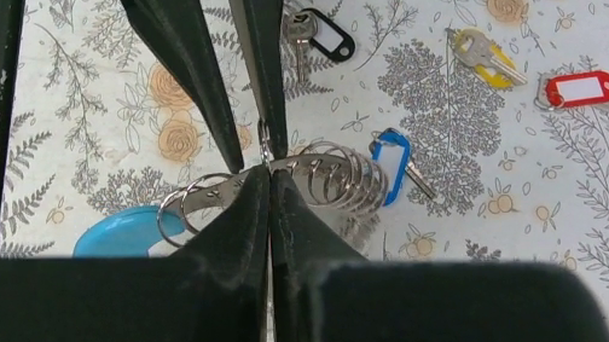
Q1. Scanning the photo from the right edge inward, does the red tag at pixel column 587, row 88 show up earlier than the grey key at pixel column 300, row 25?
A1. yes

Q2. Which side of the blue tag at pixel column 392, row 151, left or right from the camera's view, is nearer to the grey key at pixel column 300, row 25 for a hand to reach in?
A2. left

Q3. Which side of the blue tag at pixel column 392, row 151 is its far side from the gripper, right or left, as the camera sees it?
A3. right

Q4. If the camera were rotated 180 degrees about its viewing axis, would the red tag at pixel column 587, row 88 appear to the right of the gripper?
A4. no

